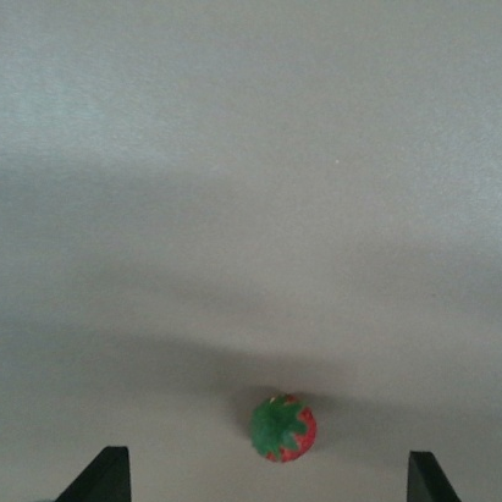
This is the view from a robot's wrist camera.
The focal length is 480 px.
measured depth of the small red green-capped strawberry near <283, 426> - 21 cm
